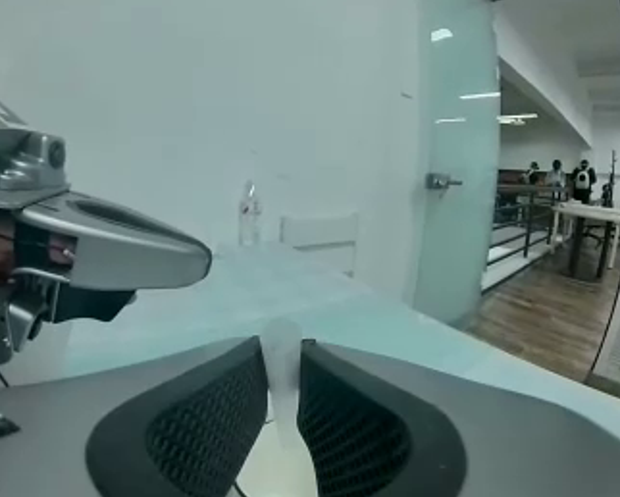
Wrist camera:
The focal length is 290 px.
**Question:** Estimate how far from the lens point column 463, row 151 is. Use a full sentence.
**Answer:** The distance between the lens and point column 463, row 151 is 134.4 centimetres.

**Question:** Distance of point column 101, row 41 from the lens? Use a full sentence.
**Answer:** The distance between the lens and point column 101, row 41 is 54.2 centimetres.

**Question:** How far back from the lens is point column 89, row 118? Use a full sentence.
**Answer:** Point column 89, row 118 appears at a camera distance of 59.8 centimetres.

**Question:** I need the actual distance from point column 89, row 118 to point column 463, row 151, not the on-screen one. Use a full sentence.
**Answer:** distance from point column 89, row 118 to point column 463, row 151 is roughly 157.7 centimetres

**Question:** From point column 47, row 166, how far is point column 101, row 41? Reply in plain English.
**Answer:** Straight-line distance, point column 47, row 166 to point column 101, row 41: 76.9 centimetres.

